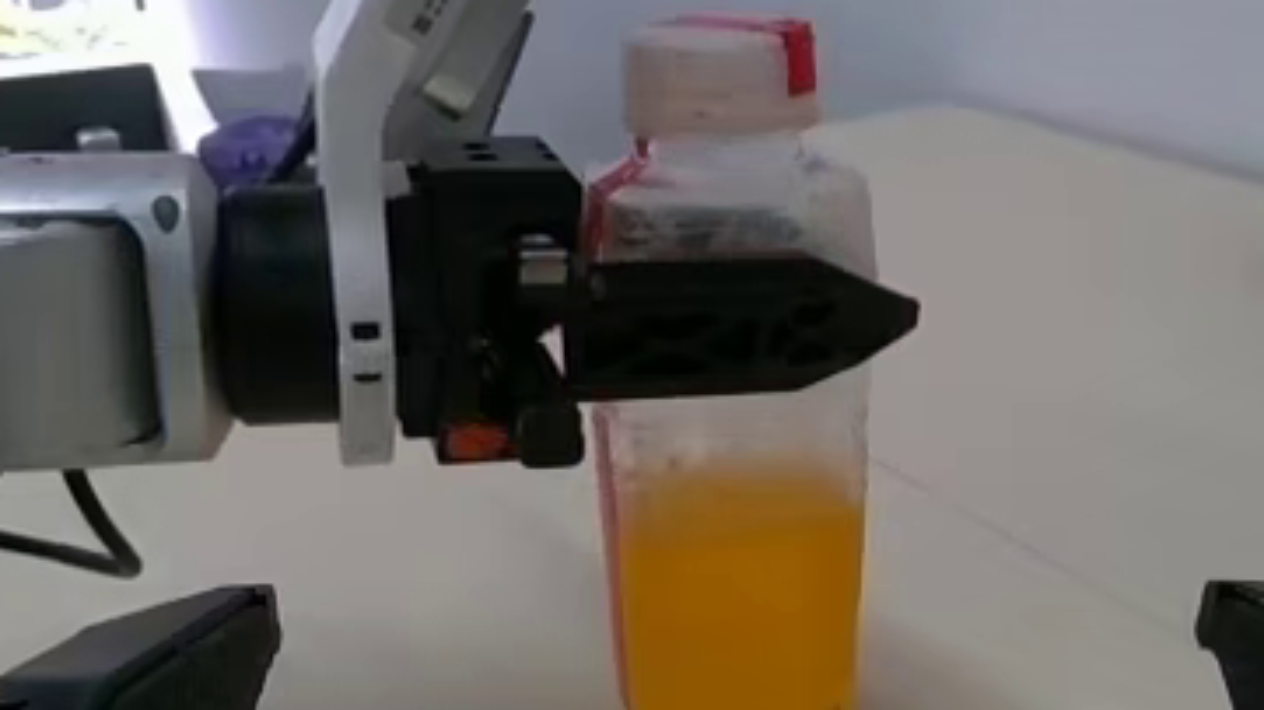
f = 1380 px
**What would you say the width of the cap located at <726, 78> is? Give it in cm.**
2.2 cm

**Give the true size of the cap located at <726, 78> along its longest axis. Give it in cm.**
3.5 cm

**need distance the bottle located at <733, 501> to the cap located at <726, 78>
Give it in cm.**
8.6 cm

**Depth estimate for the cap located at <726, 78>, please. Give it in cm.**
25.4 cm

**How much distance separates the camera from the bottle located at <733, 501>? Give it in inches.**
11.4 in

